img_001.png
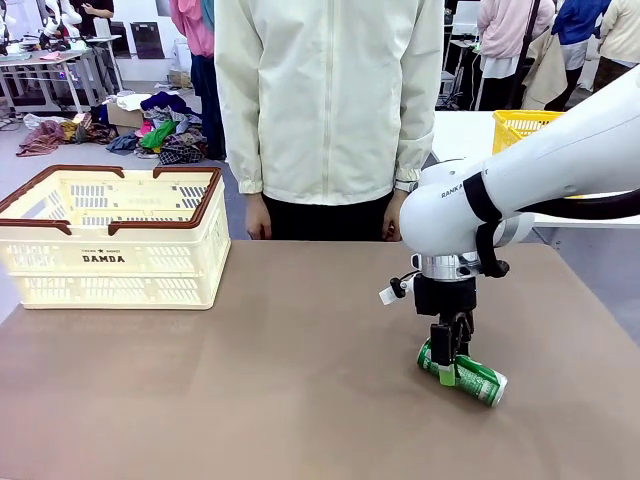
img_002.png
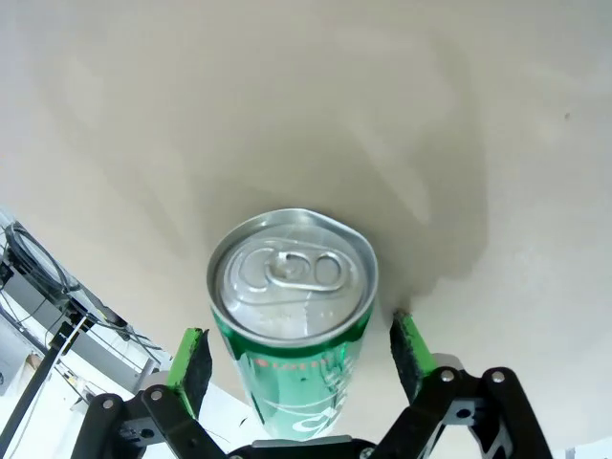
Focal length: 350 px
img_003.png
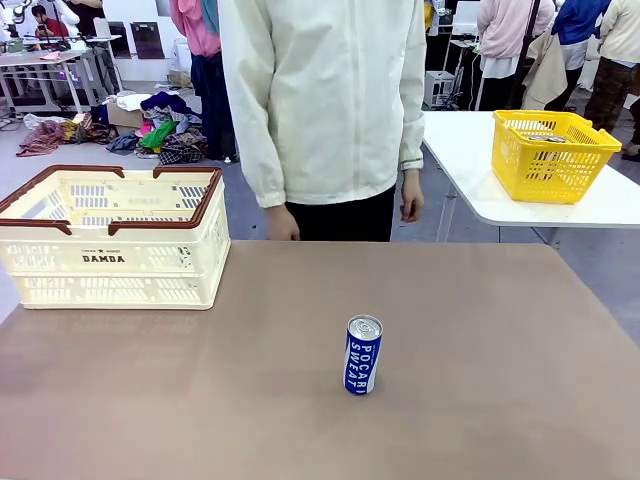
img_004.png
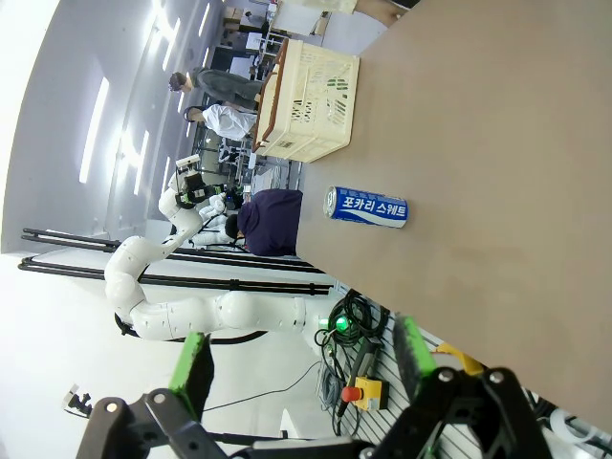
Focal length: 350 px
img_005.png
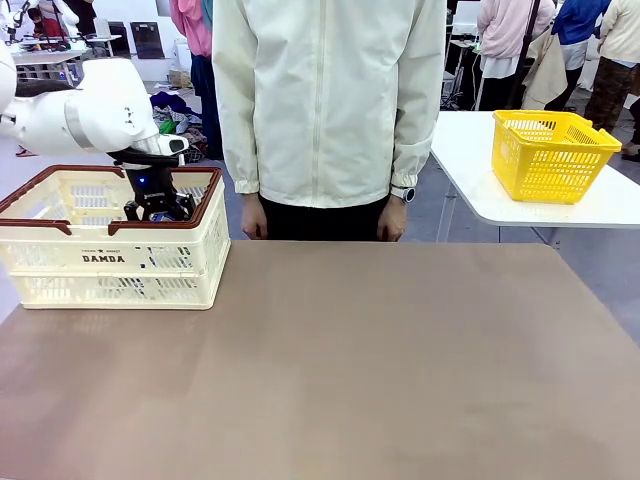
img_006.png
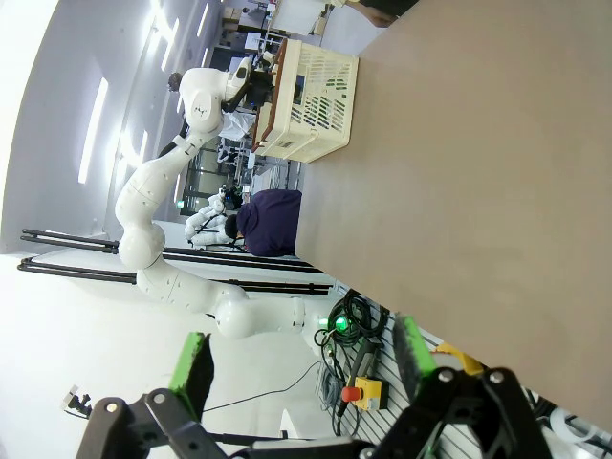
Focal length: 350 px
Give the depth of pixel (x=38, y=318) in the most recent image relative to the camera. about 1.293 metres
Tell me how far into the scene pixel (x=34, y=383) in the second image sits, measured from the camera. about 0.546 metres
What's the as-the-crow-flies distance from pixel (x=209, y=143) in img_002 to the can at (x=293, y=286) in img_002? about 0.054 metres
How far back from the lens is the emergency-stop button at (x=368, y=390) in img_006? about 0.751 metres
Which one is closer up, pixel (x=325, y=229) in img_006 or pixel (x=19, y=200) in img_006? pixel (x=325, y=229) in img_006
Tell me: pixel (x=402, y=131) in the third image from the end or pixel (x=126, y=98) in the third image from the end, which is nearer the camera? pixel (x=402, y=131) in the third image from the end
